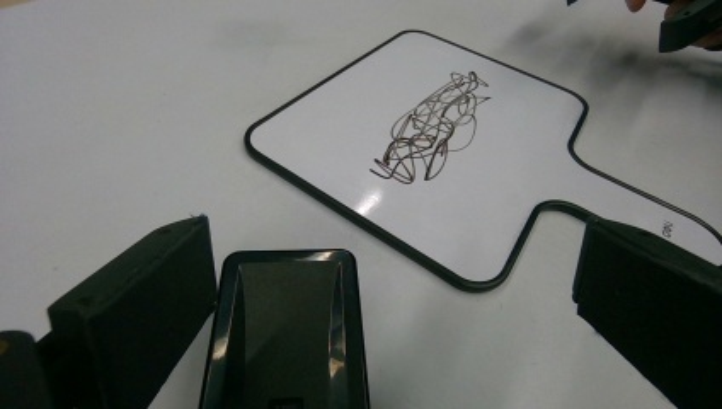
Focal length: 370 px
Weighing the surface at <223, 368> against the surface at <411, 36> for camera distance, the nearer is the surface at <223, 368>.
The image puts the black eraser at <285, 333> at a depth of 11.8 centimetres.
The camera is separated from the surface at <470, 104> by 25.8 centimetres.
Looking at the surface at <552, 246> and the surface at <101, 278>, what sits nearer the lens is the surface at <101, 278>.
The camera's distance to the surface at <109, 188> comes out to 18.6 centimetres.
